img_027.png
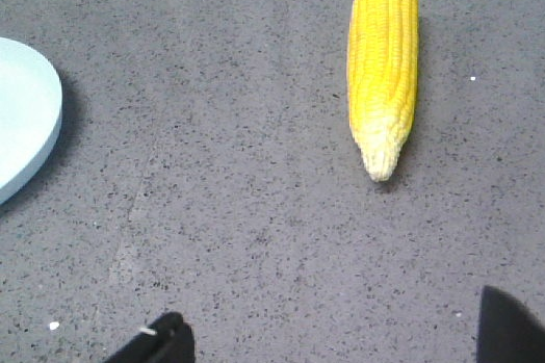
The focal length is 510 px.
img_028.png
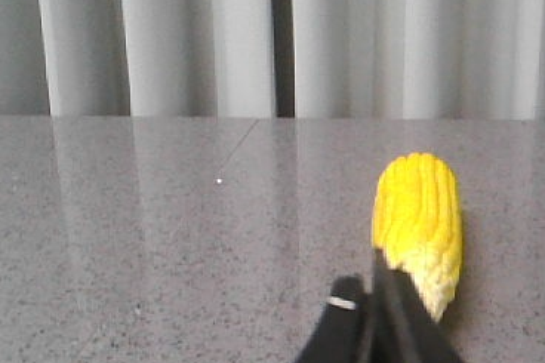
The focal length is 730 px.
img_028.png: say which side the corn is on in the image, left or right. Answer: Right
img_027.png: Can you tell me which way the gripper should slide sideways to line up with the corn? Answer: Right
